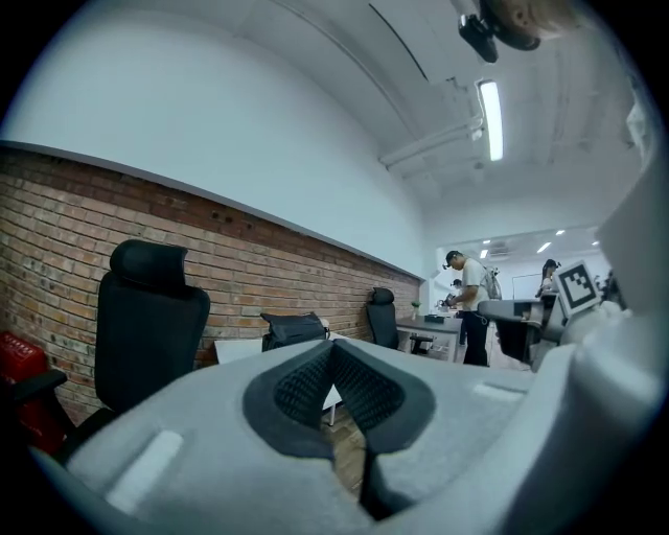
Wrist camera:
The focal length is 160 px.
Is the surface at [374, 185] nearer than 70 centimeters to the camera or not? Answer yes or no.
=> No.
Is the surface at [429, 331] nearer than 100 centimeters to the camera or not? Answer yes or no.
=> No.
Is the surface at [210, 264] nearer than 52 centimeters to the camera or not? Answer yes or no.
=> No.
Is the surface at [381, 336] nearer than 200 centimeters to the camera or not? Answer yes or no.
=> Yes.
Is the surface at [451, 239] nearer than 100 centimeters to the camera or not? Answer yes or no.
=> No.
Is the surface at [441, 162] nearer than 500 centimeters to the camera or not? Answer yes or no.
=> Yes.
